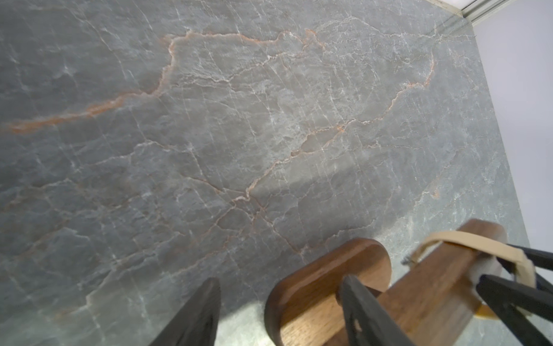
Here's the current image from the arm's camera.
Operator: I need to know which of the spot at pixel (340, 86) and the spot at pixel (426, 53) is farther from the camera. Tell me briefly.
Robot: That would be the spot at pixel (426, 53).
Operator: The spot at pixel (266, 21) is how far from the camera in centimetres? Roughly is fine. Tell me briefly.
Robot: The spot at pixel (266, 21) sits about 19 cm away.
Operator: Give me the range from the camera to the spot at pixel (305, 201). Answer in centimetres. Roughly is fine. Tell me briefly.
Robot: The depth is 18 cm.
